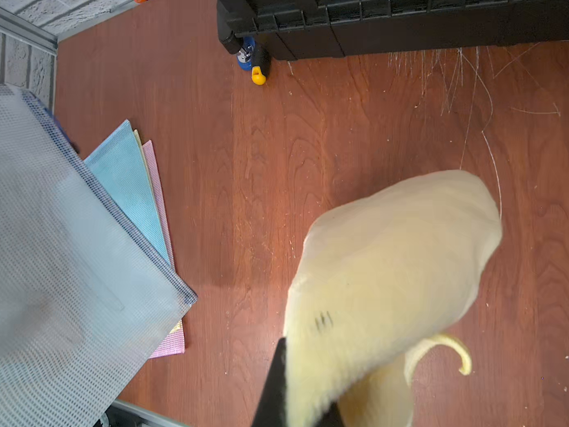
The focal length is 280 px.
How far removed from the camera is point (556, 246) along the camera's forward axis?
10.02 inches

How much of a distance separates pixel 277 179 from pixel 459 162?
0.231 m

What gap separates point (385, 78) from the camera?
1.085 feet

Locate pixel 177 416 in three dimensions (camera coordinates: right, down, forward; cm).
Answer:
(-16.9, 30.2, 47.0)

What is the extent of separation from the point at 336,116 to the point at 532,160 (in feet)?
0.724

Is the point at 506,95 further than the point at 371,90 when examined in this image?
No

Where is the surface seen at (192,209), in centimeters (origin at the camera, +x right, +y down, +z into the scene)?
(-15.0, -0.7, 46.5)

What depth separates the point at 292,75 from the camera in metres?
0.389

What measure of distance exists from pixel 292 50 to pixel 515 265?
13.71 inches

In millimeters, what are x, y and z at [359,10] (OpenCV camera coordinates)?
(73, -184, 253)

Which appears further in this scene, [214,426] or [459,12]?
[214,426]

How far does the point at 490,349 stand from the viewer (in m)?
0.276

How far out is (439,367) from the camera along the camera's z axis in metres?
0.299

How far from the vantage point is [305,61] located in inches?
14.96

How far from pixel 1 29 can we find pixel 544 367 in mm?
1092

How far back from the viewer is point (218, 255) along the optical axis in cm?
43.9

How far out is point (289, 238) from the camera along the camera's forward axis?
38.5 centimetres

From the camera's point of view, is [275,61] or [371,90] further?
[275,61]

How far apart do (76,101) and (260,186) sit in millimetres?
511

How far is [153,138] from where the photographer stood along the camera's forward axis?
1.676 feet

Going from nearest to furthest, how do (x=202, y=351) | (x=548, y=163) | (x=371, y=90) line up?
1. (x=548, y=163)
2. (x=371, y=90)
3. (x=202, y=351)

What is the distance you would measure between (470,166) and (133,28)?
640 millimetres

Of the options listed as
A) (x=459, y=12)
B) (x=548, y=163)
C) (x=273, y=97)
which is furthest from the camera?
(x=273, y=97)
